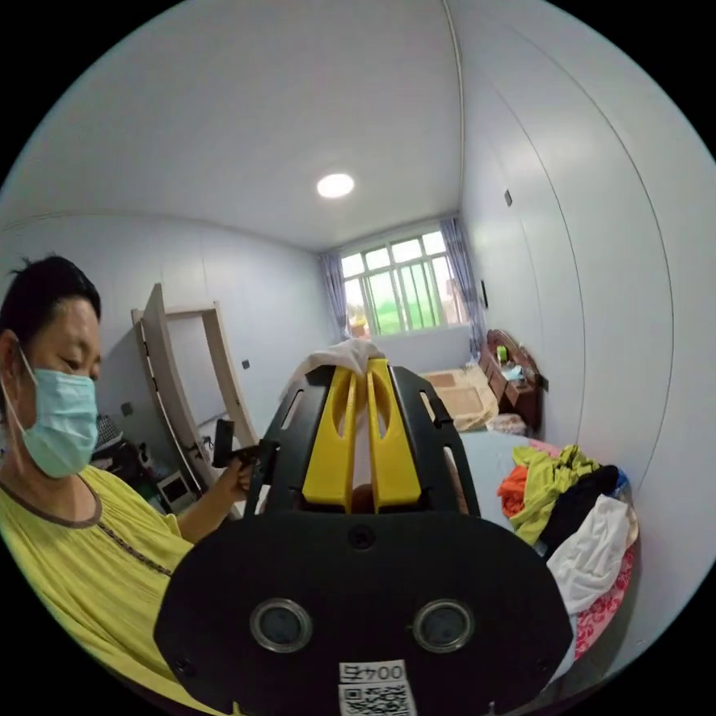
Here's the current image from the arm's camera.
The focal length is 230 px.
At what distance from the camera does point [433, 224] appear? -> Looks like 525.7 centimeters.
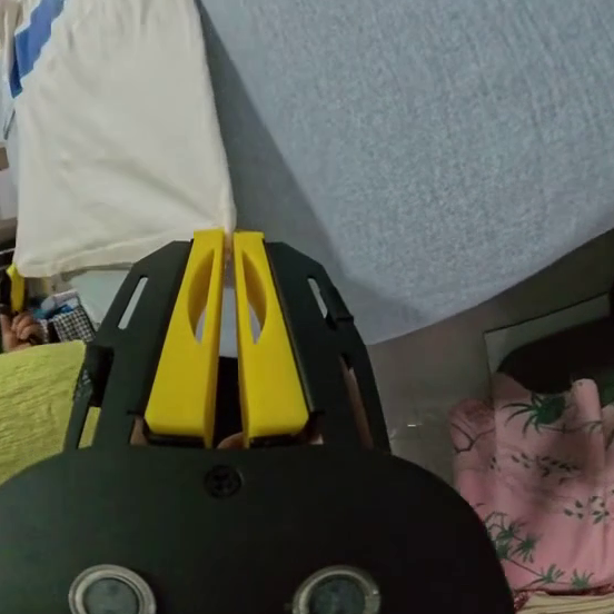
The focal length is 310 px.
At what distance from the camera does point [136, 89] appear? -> Looks like 35.1 centimeters.
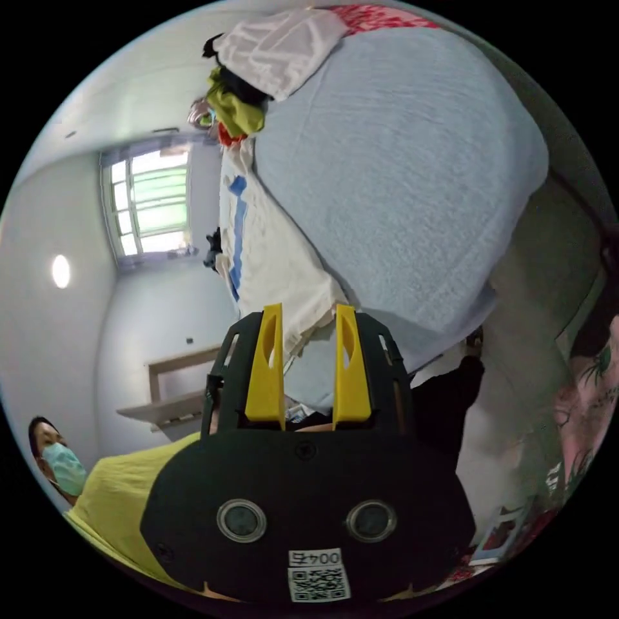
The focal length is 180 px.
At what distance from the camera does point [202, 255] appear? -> Looks like 561.6 centimeters.
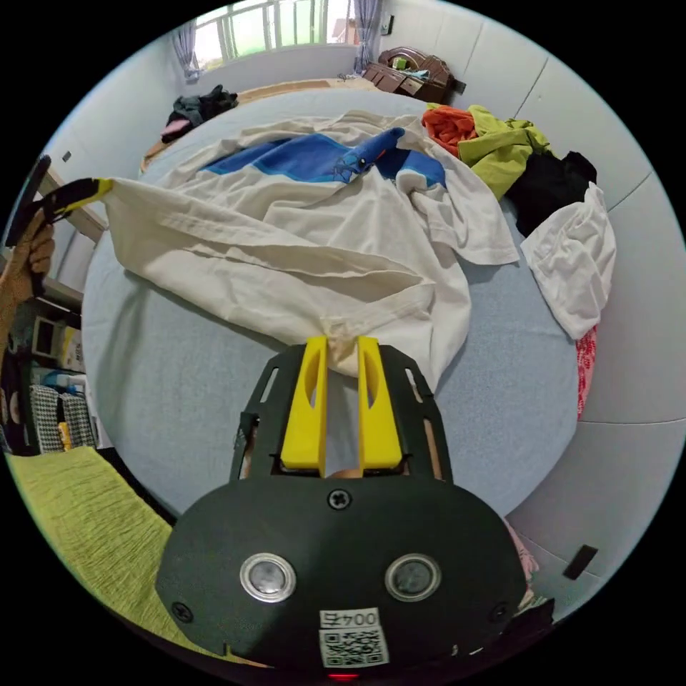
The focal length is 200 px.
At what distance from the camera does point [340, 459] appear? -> Looks like 28.7 centimeters.
